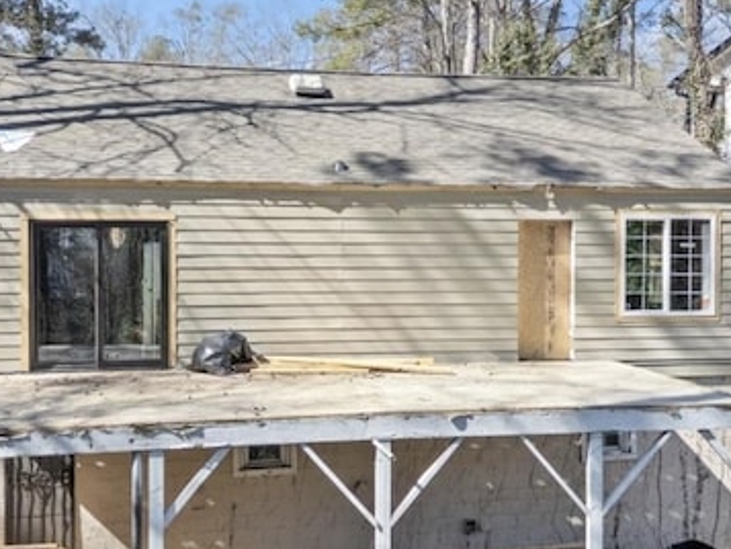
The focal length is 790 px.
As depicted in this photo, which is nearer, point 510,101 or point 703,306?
point 703,306

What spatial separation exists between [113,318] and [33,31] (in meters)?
19.2

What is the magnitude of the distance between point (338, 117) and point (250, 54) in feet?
84.3

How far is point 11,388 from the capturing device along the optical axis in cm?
780

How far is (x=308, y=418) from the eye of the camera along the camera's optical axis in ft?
21.1

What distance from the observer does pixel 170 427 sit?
243 inches

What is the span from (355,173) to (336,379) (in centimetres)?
272

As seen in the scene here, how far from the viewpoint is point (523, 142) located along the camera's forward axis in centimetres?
1088

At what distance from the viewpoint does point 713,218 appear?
1029 centimetres

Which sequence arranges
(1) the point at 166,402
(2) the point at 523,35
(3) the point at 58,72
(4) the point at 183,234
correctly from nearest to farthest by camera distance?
(1) the point at 166,402 < (4) the point at 183,234 < (3) the point at 58,72 < (2) the point at 523,35

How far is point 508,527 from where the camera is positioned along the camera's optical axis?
9.80m

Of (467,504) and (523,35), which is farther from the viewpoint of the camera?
(523,35)

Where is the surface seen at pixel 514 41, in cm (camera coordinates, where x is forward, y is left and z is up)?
(2178, -411, 642)

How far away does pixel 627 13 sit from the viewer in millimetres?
23570

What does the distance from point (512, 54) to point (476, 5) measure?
2244 millimetres

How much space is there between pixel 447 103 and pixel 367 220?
3362 millimetres

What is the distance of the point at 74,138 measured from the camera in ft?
31.0

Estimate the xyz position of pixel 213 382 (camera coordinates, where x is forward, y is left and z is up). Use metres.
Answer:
(8.13, 1.57, -1.11)

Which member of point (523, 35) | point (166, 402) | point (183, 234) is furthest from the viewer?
point (523, 35)

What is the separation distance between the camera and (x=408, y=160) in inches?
396

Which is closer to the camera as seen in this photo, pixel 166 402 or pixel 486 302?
pixel 166 402

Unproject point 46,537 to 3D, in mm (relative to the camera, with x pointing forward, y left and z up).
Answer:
(9138, 3735, -3070)

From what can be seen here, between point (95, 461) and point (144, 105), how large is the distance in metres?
4.77
